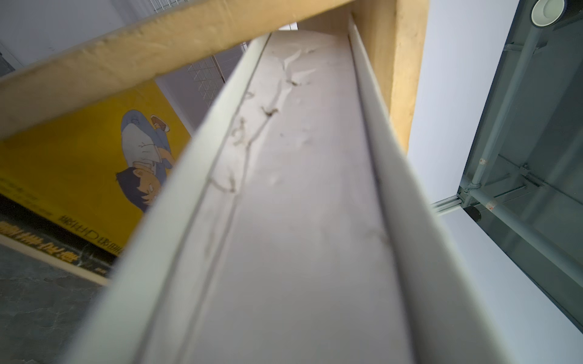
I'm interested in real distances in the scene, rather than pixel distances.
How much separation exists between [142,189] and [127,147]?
1.23 inches

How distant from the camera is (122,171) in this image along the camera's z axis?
0.479 ft

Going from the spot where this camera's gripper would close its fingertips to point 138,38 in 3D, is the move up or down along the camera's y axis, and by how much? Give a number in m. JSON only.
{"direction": "up", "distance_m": 0.095}

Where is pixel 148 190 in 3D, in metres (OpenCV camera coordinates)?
(-0.118, 0.008, 0.165)

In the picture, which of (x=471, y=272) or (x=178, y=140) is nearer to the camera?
(x=178, y=140)

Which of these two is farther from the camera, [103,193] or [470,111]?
[470,111]

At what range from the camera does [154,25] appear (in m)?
0.068

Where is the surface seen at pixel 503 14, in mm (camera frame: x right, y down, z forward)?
(460, -341, 451)

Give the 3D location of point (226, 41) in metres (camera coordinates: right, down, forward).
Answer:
(-0.025, -0.047, 0.074)

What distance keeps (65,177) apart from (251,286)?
0.128 m

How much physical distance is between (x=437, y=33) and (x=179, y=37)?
56.4cm

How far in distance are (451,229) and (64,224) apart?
981 millimetres

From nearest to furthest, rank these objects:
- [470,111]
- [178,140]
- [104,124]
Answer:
[104,124] < [178,140] < [470,111]

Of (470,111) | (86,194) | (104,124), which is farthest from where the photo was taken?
(470,111)

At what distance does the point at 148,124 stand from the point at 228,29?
0.504ft

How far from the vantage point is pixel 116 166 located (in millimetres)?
142

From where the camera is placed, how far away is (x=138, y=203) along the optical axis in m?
0.152

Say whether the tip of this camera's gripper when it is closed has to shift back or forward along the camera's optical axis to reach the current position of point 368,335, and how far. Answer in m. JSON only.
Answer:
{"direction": "back", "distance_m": 0.043}

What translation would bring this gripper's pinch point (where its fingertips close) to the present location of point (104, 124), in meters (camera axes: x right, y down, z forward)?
(-0.131, -0.086, 0.046)

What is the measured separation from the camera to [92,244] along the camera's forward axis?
12.4 centimetres

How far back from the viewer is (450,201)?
2.673 ft

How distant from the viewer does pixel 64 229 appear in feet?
0.368

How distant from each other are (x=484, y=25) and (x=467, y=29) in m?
0.042

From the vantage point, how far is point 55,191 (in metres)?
0.105

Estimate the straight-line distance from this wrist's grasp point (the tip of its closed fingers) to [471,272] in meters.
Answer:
0.847

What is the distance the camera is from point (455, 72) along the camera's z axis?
0.506 metres

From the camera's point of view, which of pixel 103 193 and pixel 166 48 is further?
pixel 103 193
